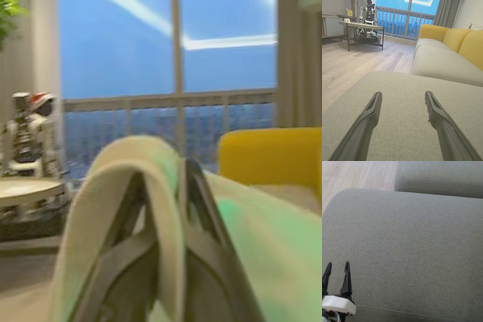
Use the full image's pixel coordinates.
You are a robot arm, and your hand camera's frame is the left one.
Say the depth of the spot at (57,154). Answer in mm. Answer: 3028 millimetres
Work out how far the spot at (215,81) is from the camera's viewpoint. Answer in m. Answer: 3.508 metres
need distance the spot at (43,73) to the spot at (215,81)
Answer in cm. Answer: 141.4 centimetres
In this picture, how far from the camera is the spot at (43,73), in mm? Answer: 3751 millimetres
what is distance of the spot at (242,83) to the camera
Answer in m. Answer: 3.454 metres
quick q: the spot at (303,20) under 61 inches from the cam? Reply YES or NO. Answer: NO
